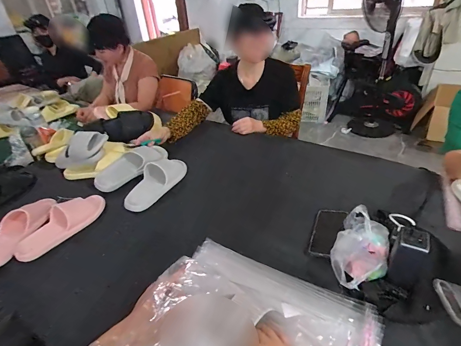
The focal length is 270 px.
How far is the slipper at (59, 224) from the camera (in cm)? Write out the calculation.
Edge pixels: (13, 254), (102, 197)
True size across the line of sight: about 29.1 cm
Size in pixels = sqrt((102 - 13)^2 + (254 - 197)^2) = 106 px
Distance from the camera = focal length * true size / size in pixels = 270 * 29.1 / 106 = 74.1 cm
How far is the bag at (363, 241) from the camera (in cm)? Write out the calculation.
Edge pixels: (357, 206), (357, 289)
True size across the line of sight: about 17.6 cm
Size in pixels = 289 - 206 = 83 px
Distance from the camera = focal length * true size / size in pixels = 270 * 17.6 / 83 = 57.3 cm
